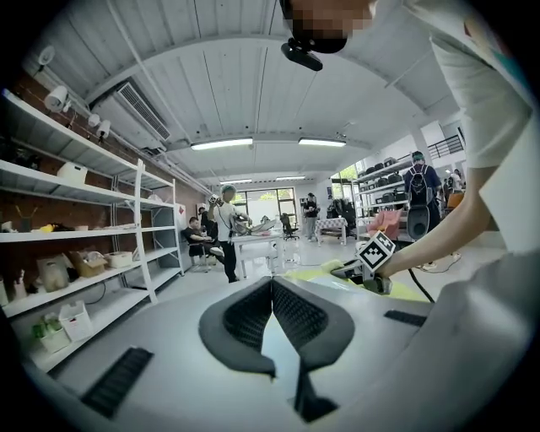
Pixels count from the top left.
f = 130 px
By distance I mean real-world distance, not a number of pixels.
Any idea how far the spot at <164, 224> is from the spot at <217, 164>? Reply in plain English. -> The 3D distance between the spot at <164, 224> and the spot at <217, 164> comes to 242 centimeters.
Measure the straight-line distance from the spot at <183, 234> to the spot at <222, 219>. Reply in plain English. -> The actual distance between the spot at <183, 234> and the spot at <222, 219> is close to 140 centimeters.
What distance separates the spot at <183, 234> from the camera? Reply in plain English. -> The estimated depth of the spot at <183, 234> from the camera is 236 centimeters.
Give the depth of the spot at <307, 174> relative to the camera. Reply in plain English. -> The picture puts the spot at <307, 174> at a depth of 492 centimeters.
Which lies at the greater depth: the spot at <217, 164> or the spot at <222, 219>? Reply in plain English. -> Checking the spot at <217, 164> against the spot at <222, 219>, the farther from the camera turns out to be the spot at <217, 164>.
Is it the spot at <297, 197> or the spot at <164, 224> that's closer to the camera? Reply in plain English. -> Of the spot at <297, 197> and the spot at <164, 224>, the one in front from the camera's view is the spot at <164, 224>.
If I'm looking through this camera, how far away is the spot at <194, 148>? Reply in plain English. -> The depth of the spot at <194, 148> is 207 centimeters.
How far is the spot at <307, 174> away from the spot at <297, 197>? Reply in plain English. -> As the crow flies, the spot at <307, 174> to the spot at <297, 197> is 107 centimeters.
